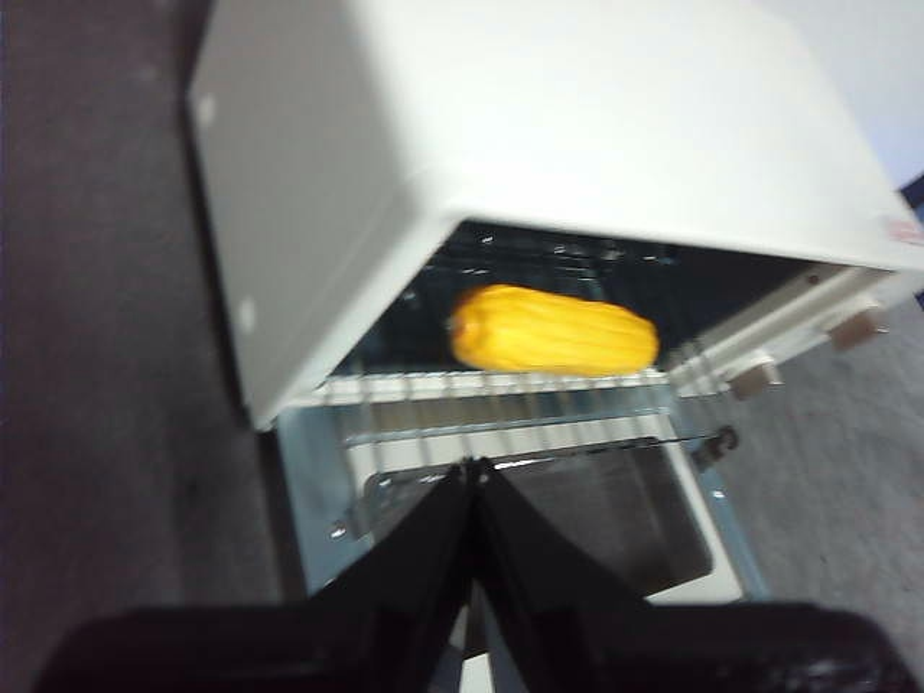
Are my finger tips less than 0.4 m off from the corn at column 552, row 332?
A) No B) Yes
B)
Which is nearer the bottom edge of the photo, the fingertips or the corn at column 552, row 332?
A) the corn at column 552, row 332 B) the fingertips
B)
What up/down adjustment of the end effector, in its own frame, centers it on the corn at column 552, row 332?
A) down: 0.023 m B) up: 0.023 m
A)
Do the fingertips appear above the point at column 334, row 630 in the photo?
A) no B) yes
B)
